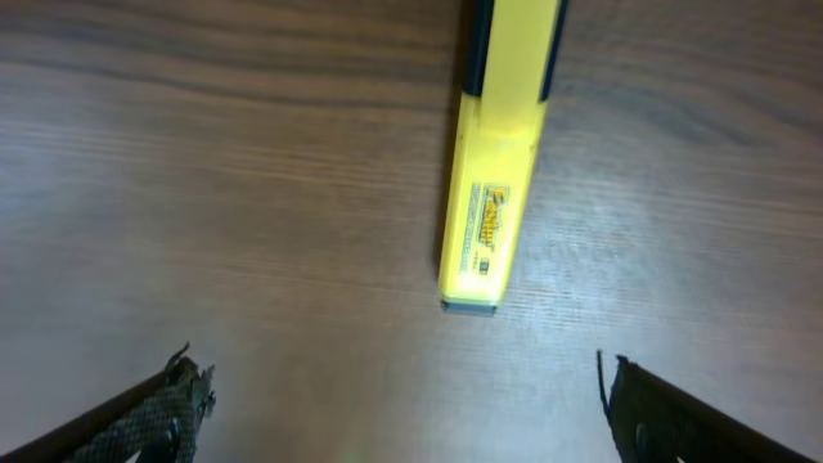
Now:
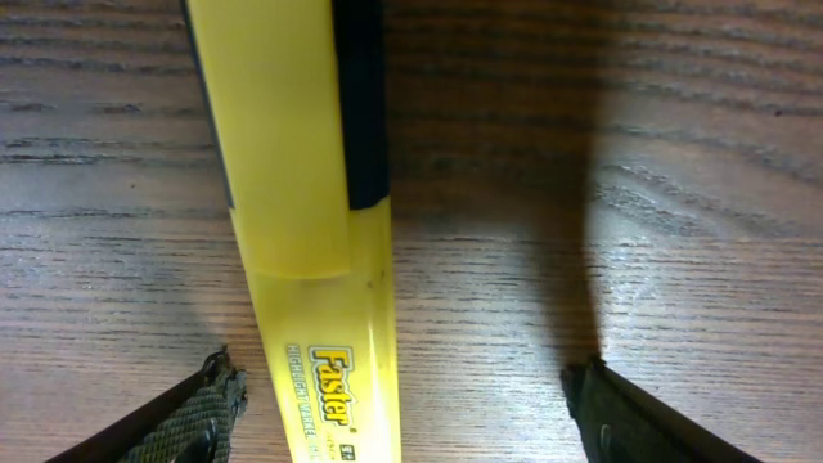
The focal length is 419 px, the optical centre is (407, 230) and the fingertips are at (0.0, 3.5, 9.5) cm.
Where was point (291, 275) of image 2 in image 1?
[494, 136]
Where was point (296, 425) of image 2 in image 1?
[459, 244]
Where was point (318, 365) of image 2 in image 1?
[487, 200]
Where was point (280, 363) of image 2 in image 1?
[465, 196]
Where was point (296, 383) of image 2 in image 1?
[469, 212]
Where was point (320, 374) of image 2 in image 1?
[486, 207]
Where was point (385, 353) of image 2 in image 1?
[524, 195]
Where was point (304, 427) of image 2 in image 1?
[463, 246]
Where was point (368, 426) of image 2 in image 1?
[502, 247]
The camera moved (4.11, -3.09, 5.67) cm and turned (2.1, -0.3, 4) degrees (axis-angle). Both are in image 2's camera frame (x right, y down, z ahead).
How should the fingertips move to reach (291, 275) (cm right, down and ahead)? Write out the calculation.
Match in image 1: (494, 136)
Lens distortion: small
Corrected for the turn = (494, 136) rotated by (-2.1, 0.3, -4) degrees = (489, 146)
Disparity in x = 489 − 291 = 198 px
Pixels from centre = 489 − 407 = 82 px
Depth = (focal length × move right − pixels from centre × move ahead) / disparity = (419 × 4.11 − 82 × 5.67) / 198 = (1722.09 − 464.94) / 198 = 1257.15 / 198 = 6.3 cm
Right of the camera = (x − centre x) × depth / focal length = (291 − 407) × 6.3 / 419 = -1.7 cm
Down from the camera = (y − centre y) × depth / focal length = (275 − 230) × 6.3 / 419 = 0.7 cm
From the fingertips = (right, down, depth) − fingertips = (-1.7, 0.7, 6.3) − (0.0, 3.5, 9.5) = (-1.7, -2.8, -3.2) cm
Between the fingers? no
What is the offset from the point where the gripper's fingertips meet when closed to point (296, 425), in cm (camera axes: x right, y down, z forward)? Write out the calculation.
Match in image 1: (459, 244)
Lens distortion: small
Corrected for the turn = (459, 244) rotated by (-2.1, 0.3, -4) degrees = (463, 256)
Disparity in y = 256 − 425 = -169 px
Pixels from centre = 256 − 230 = 26 px
Depth = (focal length × move down − pixels from centre × move ahead) / disparity = (419 × (-3.09) − 26 × 5.67) / (-169) = (-1294.71 − 147.42) / (-169) = -1442.13 / (-169) = 8.5 cm
Right of the camera = (x − centre x) × depth / focal length = (296 − 407) × 8.5 / 419 = -2.3 cm
Down from the camera = (y − centre y) × depth / focal length = (425 − 230) × 8.5 / 419 = 4.0 cm
From the fingertips = (right, down, depth) − fingertips = (-2.3, 4.0, 8.5) − (0.0, 3.5, 9.5) = (-2.3, 0.5, -1.0) cm
Between the fingers? maybe
